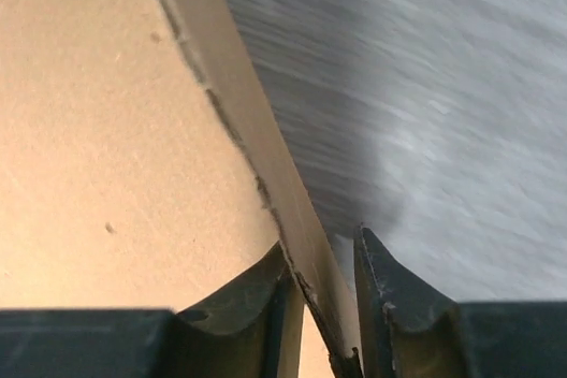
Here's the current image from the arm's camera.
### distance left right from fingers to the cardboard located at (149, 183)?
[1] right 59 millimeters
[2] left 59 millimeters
[2] left 59 millimeters

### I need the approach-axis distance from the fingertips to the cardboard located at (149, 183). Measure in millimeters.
7 millimeters.

